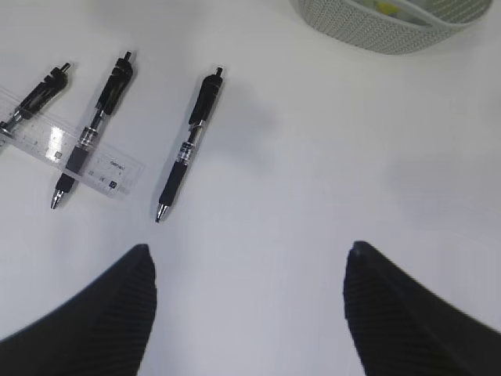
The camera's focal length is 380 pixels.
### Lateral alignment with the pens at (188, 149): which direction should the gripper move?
left

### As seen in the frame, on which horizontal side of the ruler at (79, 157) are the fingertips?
right

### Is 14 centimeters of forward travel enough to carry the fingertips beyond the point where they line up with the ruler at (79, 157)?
No.

